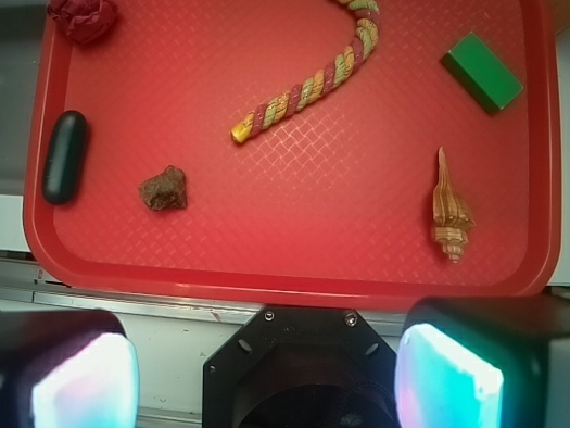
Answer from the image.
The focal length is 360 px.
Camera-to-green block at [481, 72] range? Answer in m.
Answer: The camera is 0.278 meters from the green block at [481, 72].
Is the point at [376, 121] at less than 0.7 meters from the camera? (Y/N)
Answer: Y
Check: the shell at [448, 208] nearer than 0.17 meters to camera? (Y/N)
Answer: N
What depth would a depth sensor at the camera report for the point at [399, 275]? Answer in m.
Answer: About 0.280 meters.
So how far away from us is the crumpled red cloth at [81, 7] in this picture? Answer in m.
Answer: It's 0.241 meters away.
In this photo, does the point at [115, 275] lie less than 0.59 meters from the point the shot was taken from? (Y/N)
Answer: Y
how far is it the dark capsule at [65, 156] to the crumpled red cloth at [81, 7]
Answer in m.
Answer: Estimated: 0.113 meters.
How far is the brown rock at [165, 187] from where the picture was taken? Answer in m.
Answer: Close to 0.245 meters.
